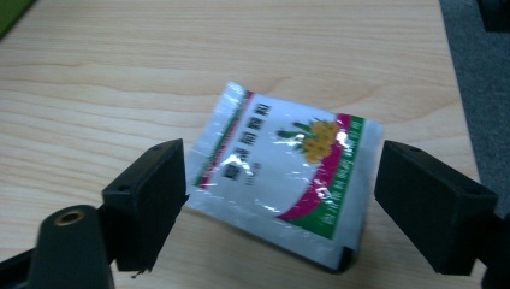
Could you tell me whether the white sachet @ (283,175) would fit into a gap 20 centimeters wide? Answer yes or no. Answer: yes
